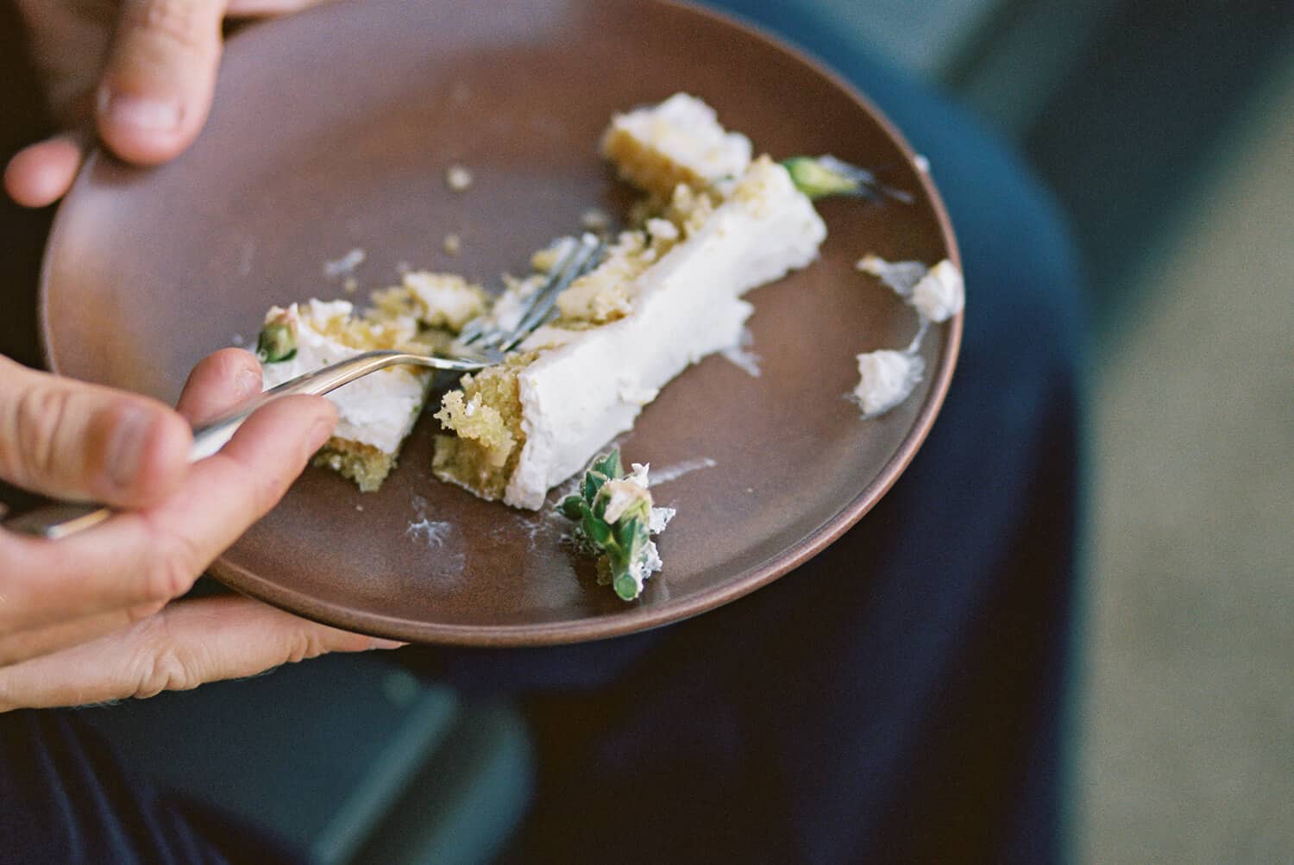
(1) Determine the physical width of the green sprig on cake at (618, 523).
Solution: 0.8 inches
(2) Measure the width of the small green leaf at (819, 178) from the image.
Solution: 0.3 inches
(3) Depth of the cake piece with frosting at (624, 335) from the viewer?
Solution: 12.1 inches
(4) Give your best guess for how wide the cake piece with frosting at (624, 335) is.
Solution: 1.1 inches
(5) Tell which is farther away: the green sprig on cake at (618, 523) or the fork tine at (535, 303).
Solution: The fork tine
